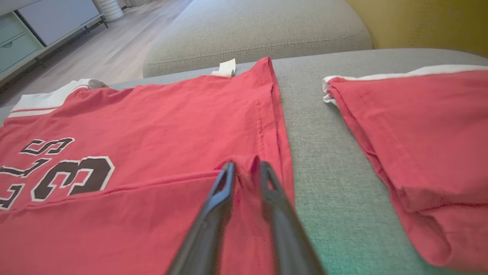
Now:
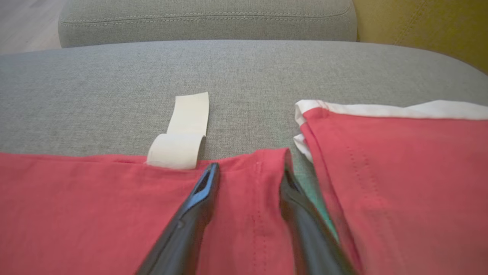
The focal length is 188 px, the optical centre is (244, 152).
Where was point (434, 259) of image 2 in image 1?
[414, 130]
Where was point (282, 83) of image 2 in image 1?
[312, 74]
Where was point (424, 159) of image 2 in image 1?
[403, 86]
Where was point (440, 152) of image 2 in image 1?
[413, 81]
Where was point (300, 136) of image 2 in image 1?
[327, 95]
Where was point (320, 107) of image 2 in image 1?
[338, 77]
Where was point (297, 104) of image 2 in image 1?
[323, 79]
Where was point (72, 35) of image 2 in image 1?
[154, 72]
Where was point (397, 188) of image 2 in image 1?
[388, 102]
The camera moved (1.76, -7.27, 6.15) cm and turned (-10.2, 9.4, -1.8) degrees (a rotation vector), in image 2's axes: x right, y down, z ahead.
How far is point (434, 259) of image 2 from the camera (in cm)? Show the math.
Match in image 1: (414, 130)
Lens distortion: too large to triangulate
Depth ≈ 6.6 cm
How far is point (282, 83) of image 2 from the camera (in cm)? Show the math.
Match in image 1: (312, 74)
Lens distortion: small
Without the rotation = (312, 74) rotated by (10.2, -9.4, 1.8) degrees = (286, 38)
Shift in y = 38 − 83 = -45 px
Pixels from centre = 38 − 152 = -114 px
Depth = (focal length × move down − pixels from centre × move ahead) ÷ shift = (188 × (-7.27) − (-114) × 6.15) ÷ (-45) = (-1366.76 − (-701.1)) ÷ (-45) = -665.66 ÷ (-45) = 14.8 cm
